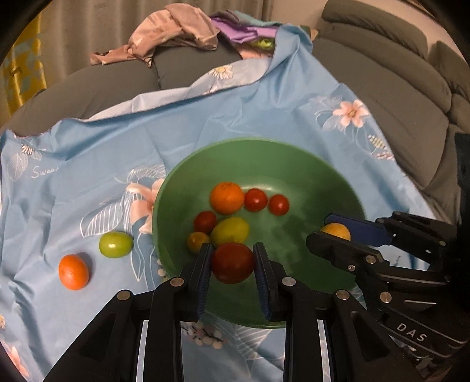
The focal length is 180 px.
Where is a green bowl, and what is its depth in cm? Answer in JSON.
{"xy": [308, 176], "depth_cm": 22.3}
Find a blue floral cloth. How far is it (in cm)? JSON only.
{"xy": [235, 112], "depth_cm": 37.7}
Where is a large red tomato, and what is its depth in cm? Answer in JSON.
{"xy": [233, 262], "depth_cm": 10.2}
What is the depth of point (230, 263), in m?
0.102
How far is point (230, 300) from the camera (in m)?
0.143
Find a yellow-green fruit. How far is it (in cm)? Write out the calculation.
Location: (229, 231)
Edges: (211, 233), (249, 228)
Apparent span = √((249 - 211)² + (233 - 228)²) = 38 px
Real span ≈ 4.2 cm
Depth = focal length · real span / apparent span = 180 · 4.2 / 38 = 19.9 cm
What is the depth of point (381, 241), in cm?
10.2
